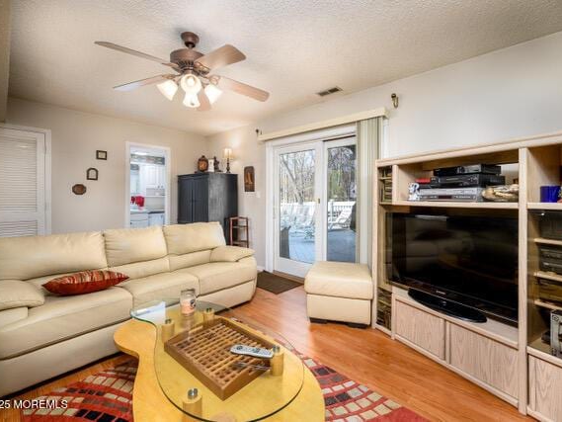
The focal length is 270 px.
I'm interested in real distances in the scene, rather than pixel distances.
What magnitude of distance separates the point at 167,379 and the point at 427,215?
2.05m

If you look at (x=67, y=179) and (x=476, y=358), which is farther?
(x=67, y=179)

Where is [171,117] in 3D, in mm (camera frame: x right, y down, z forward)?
(-1737, -1494, 4329)

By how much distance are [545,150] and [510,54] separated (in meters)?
1.19

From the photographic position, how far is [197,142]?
17.8ft

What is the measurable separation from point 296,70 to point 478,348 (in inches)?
108

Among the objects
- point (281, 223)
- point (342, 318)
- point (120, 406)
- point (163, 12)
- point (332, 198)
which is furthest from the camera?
point (281, 223)

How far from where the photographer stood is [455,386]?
170 cm

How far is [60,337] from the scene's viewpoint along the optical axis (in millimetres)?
1827

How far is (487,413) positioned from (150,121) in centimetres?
526

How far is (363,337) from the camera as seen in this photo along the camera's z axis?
233 cm

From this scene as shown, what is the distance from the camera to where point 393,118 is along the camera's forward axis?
2951 millimetres

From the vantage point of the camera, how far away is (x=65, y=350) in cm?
185

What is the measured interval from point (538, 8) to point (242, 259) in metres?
3.26

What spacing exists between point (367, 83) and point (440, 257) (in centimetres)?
205

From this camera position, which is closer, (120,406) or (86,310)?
(120,406)

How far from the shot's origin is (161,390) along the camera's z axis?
4.12ft

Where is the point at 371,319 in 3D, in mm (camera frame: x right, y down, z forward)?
(854, 1017, 2494)

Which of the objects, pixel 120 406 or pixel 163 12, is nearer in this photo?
pixel 120 406

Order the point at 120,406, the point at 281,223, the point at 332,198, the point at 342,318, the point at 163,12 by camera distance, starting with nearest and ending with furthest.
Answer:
1. the point at 120,406
2. the point at 163,12
3. the point at 342,318
4. the point at 332,198
5. the point at 281,223

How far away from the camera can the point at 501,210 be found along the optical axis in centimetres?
183

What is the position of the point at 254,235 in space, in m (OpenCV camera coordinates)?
(-0.45, 0.43, 4.66)

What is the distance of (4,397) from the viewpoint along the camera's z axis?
5.49 ft
